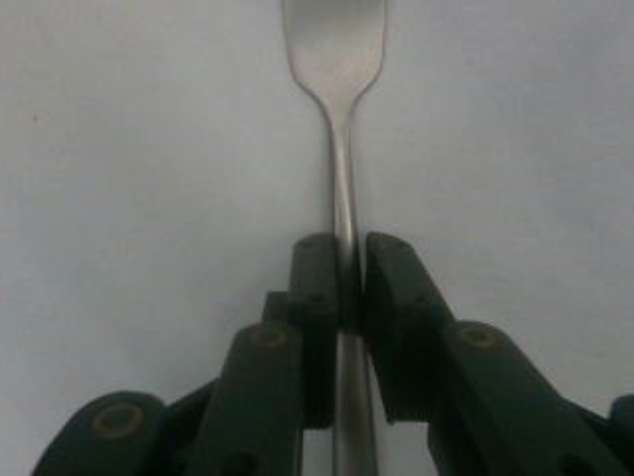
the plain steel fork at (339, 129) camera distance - 106 mm.
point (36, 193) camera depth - 108 mm.
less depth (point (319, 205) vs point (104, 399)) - Point (104, 399).
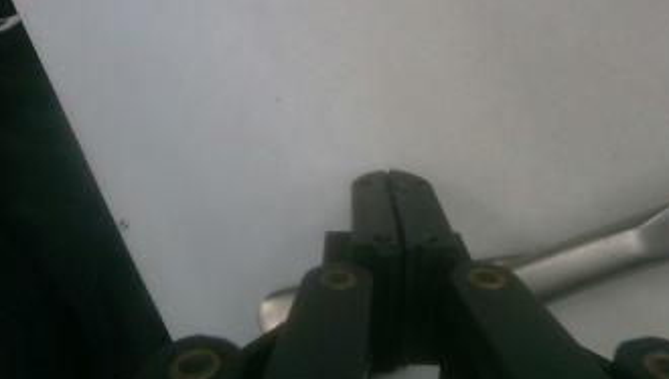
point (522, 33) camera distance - 112 mm.
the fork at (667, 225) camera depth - 90 mm.
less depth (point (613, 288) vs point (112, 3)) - Point (613, 288).
